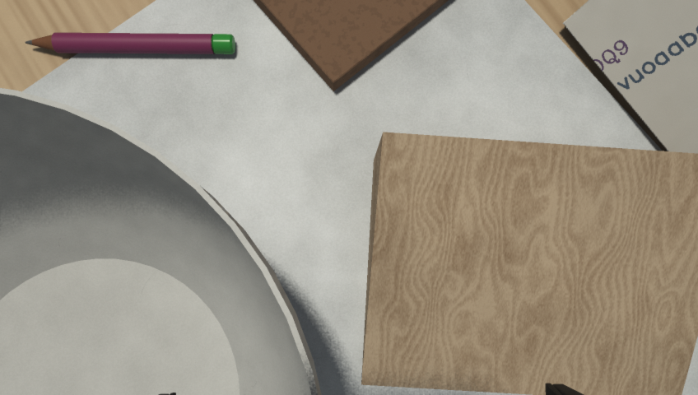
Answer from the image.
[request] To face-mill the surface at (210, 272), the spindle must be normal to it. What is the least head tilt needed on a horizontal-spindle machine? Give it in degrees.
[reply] Around 35 degrees
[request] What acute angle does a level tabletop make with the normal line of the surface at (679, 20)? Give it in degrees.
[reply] Around 38 degrees
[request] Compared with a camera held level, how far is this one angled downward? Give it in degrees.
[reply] Around 80 degrees
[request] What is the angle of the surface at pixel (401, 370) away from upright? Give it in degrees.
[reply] Around 66 degrees
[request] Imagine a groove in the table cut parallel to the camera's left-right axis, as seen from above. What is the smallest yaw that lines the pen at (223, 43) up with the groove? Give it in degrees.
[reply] Around 0 degrees
